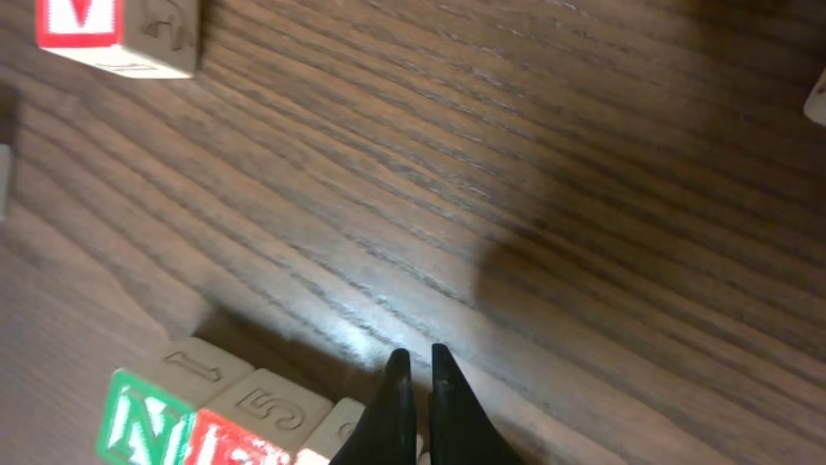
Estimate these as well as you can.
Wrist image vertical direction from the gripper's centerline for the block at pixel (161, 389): down
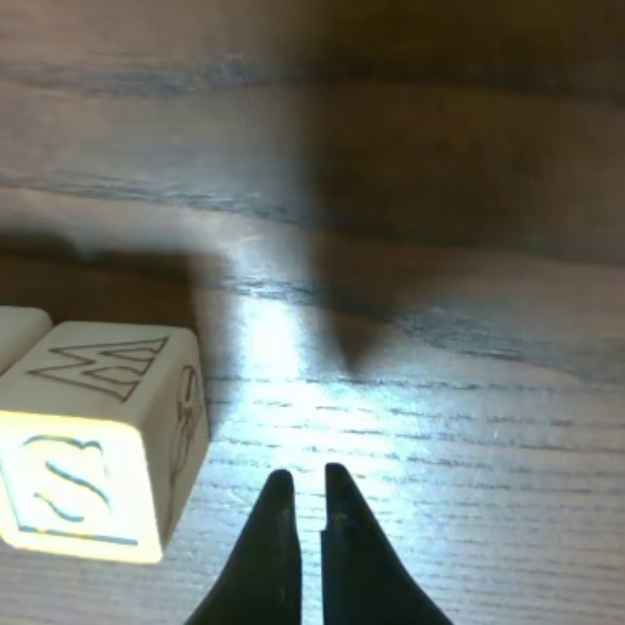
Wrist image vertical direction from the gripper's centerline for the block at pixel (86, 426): up
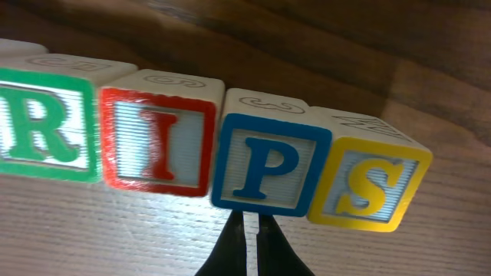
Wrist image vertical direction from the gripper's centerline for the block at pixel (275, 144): up
